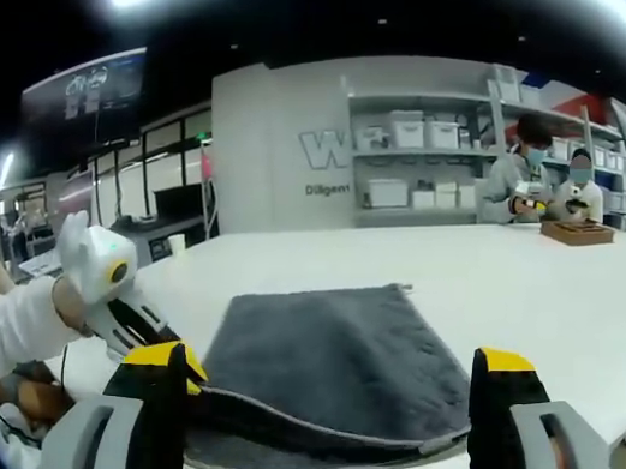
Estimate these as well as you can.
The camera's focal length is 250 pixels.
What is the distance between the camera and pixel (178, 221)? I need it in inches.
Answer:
The camera is separated from pixel (178, 221) by 100.4 in.
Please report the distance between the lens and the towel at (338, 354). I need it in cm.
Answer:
From the viewpoint of this photo, the towel at (338, 354) is 30.4 cm away.
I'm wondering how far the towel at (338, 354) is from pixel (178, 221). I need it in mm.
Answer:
A string stretched from pixel (178, 221) to the towel at (338, 354) would measure 2735 mm.
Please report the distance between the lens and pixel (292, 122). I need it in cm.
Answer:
Looking through the camera, pixel (292, 122) is about 278.4 cm away.
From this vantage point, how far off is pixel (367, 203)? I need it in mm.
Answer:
From where the picture was taken, pixel (367, 203) is about 2652 mm away.
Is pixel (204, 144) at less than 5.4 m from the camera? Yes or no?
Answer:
yes
